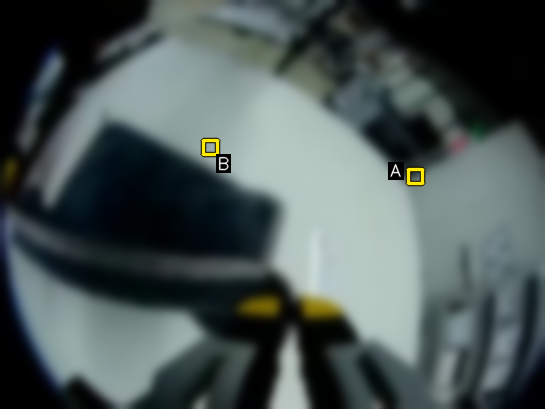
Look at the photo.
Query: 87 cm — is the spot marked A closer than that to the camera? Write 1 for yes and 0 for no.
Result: 0
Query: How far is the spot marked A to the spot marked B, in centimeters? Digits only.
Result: 268.0
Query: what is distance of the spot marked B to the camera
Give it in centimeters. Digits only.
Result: 28.0
